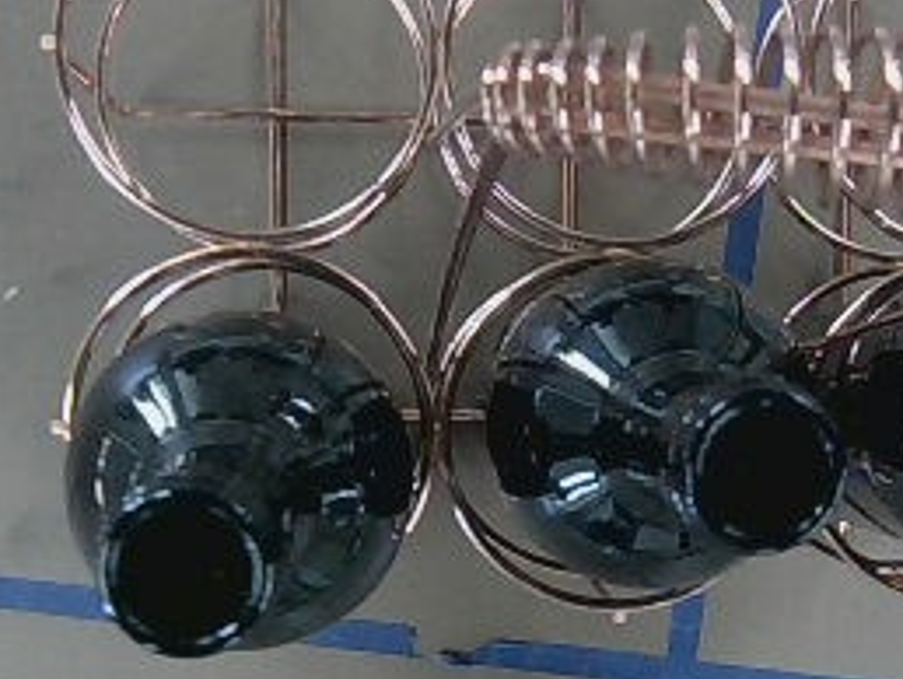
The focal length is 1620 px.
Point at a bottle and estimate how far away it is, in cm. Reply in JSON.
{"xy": [187, 425], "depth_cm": 31.1}
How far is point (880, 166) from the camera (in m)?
0.188
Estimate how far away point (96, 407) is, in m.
0.336
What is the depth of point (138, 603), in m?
0.248
